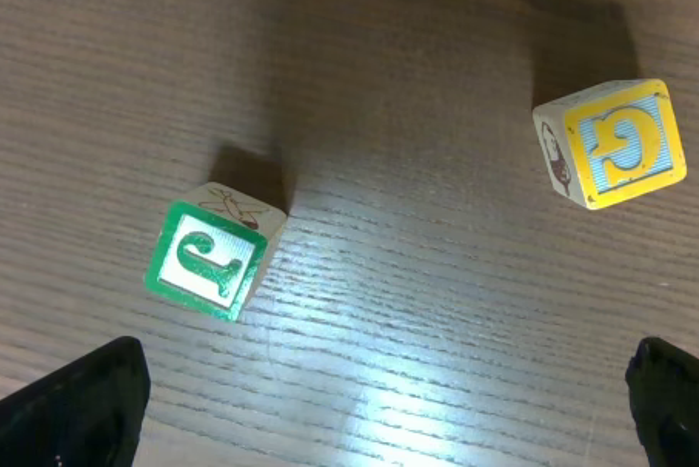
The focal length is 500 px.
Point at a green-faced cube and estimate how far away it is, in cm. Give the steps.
Pixel: (220, 233)
Edges: (190, 307), (237, 192)
Size in pixels = √((237 − 190)² + (307 − 192)²) = 124 px
Real size ≈ 3.9 cm
Depth = focal length × real size ÷ size in pixels = 500 × 3.9 ÷ 124 = 15.7 cm
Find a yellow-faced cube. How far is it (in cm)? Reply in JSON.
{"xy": [607, 127], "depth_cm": 13.8}
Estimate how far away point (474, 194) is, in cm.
17.3
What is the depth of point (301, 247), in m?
0.176
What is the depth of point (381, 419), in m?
0.188
